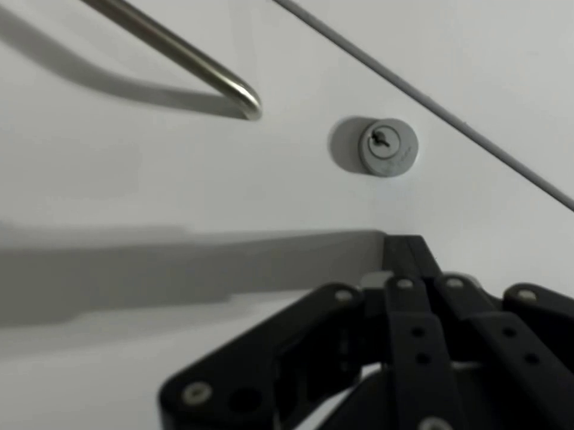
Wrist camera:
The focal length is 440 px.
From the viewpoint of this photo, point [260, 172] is 0.18 m away.
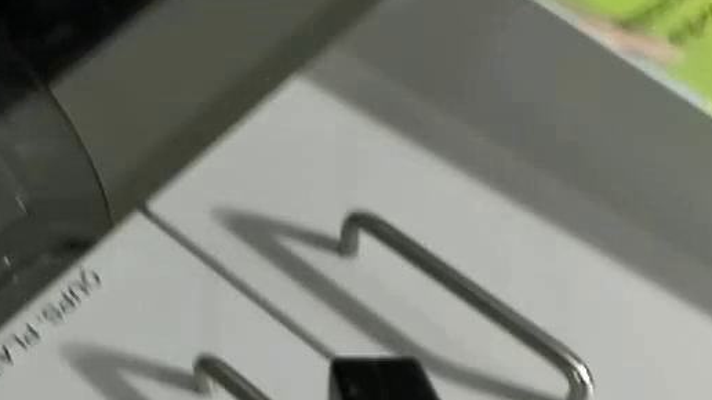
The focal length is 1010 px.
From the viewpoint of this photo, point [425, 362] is 0.38 m away.
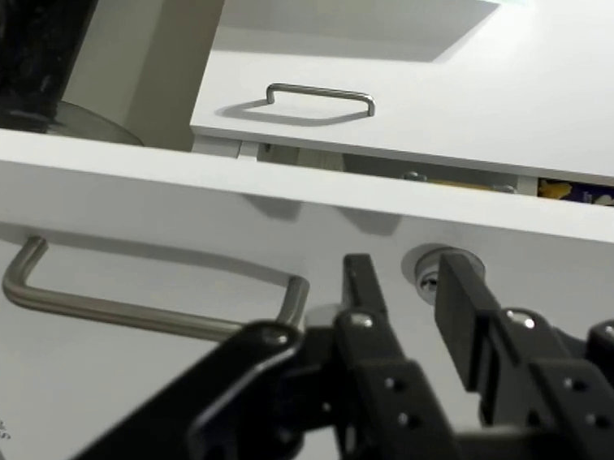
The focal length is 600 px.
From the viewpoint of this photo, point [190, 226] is 0.20 m away.
